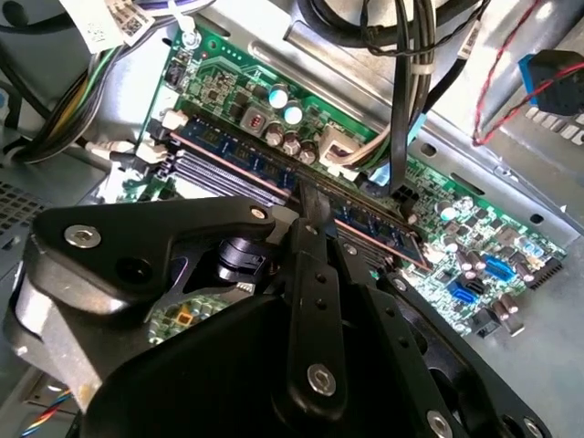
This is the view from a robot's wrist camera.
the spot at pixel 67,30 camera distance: 159 mm.
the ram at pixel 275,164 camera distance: 174 mm.
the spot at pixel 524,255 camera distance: 213 mm.
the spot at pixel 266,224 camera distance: 115 mm.
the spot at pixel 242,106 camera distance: 166 mm.
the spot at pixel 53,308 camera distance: 64 mm.
